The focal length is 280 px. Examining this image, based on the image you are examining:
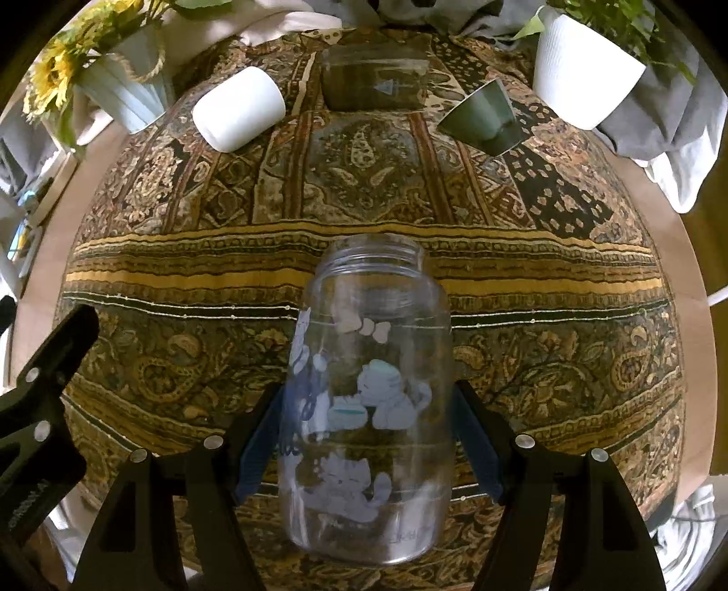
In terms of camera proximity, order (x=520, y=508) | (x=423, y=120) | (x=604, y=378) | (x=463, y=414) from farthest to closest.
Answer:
1. (x=423, y=120)
2. (x=604, y=378)
3. (x=463, y=414)
4. (x=520, y=508)

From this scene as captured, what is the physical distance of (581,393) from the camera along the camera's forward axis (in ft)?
0.457

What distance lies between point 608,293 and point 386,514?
21.9 cm

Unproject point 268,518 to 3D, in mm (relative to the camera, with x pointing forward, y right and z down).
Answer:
(122, -57, 119)

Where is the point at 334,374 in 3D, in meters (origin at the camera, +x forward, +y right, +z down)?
(0.084, -0.010, 0.019)

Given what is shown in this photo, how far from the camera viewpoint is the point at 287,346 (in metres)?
0.154

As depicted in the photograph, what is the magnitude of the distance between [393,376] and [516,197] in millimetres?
185

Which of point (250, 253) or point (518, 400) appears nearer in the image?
point (518, 400)

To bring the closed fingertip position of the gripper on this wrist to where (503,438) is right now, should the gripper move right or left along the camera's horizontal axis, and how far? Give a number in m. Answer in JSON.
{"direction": "right", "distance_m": 0.041}

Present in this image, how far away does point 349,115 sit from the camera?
216 mm

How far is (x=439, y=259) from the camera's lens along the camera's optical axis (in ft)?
0.552

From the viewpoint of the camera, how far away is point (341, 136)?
0.670 ft

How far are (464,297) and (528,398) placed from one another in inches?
2.90

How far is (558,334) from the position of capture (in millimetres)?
152

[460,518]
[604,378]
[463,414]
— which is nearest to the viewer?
[463,414]

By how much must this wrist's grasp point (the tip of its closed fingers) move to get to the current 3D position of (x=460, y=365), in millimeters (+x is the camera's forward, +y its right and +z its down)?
(20, 51, -6)

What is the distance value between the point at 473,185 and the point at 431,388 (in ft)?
0.555

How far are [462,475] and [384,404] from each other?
95mm

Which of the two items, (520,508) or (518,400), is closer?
(520,508)

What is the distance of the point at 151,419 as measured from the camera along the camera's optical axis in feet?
0.453

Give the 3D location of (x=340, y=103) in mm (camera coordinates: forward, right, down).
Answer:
(207, -25, -192)

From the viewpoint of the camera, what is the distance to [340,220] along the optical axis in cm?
17.8

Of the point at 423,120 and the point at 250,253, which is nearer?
the point at 250,253

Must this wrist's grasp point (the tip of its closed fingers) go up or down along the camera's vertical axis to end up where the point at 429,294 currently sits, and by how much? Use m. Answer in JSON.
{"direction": "up", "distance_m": 0.043}

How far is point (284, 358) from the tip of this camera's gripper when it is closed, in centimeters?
5.4

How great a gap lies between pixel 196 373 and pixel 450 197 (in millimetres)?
210

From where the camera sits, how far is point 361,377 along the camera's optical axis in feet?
0.268
